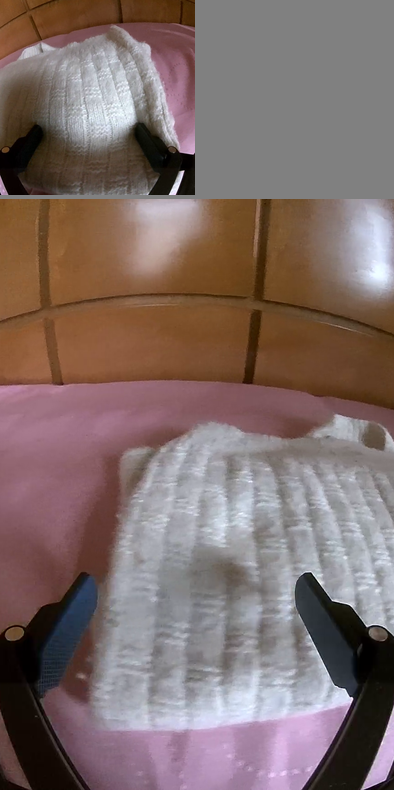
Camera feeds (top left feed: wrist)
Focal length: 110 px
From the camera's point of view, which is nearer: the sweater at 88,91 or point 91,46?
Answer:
sweater at 88,91
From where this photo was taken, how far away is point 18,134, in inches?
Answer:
4
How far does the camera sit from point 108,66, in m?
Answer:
0.13
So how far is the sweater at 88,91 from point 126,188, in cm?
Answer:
10
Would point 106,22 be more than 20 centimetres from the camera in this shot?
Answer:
yep
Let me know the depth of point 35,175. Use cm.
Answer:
8
